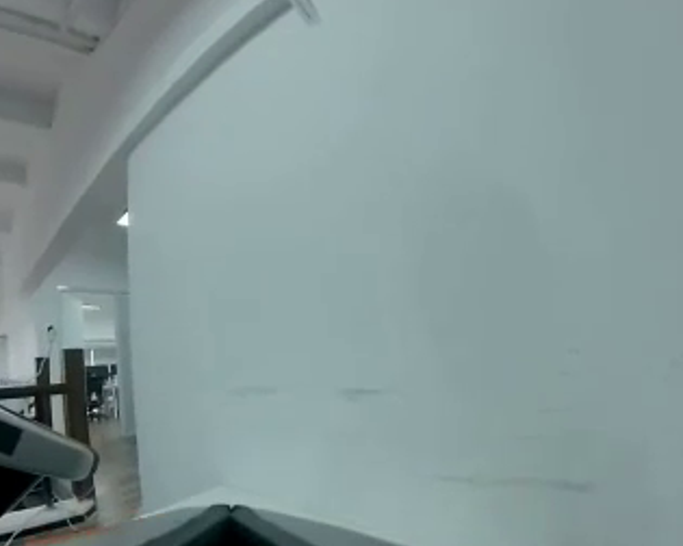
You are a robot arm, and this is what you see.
Please identify which of the point at column 508, row 534 and the point at column 315, row 185 is nearest the camera. -> point at column 508, row 534
Please identify which of the point at column 315, row 369 and the point at column 59, row 239 is nearest the camera. -> point at column 315, row 369
Please identify which of the point at column 11, row 183 and the point at column 239, row 391 is nearest the camera. -> point at column 239, row 391
How far are the point at column 315, row 369 and the point at column 315, row 185 from each other in millimetres? Leave out the unit. -> 408
Along the viewing direction, how far away is the point at column 421, row 473 in millimetres? Leave out the unit. -> 538
